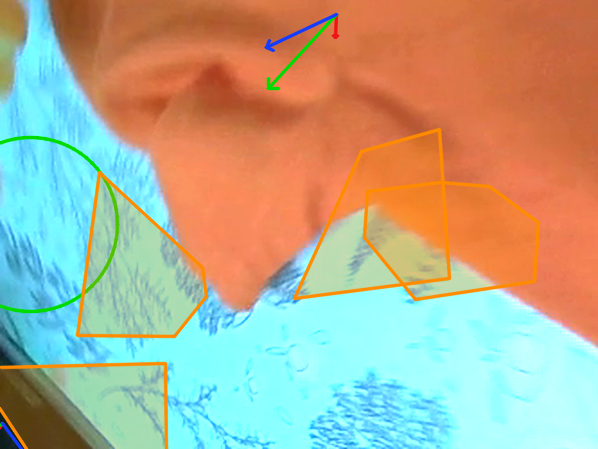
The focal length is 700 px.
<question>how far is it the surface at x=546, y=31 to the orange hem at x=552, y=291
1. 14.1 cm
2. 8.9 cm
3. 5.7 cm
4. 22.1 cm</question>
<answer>3.</answer>
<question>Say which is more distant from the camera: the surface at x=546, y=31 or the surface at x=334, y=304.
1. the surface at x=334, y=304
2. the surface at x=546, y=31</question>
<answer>1.</answer>
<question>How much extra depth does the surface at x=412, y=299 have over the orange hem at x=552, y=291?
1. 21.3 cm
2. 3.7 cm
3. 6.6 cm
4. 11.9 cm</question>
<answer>2.</answer>
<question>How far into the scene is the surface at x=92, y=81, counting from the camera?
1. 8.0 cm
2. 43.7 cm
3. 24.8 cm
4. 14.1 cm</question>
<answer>3.</answer>
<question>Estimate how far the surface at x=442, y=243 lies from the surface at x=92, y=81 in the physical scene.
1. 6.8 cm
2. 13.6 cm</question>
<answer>2.</answer>
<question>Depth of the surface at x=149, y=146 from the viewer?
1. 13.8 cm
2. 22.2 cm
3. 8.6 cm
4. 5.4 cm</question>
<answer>2.</answer>
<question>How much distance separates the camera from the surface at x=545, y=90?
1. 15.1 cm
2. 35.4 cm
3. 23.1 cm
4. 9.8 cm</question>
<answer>1.</answer>
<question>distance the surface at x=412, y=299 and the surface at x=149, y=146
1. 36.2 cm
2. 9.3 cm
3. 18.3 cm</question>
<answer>2.</answer>
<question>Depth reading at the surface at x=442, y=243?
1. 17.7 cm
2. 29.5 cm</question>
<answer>1.</answer>
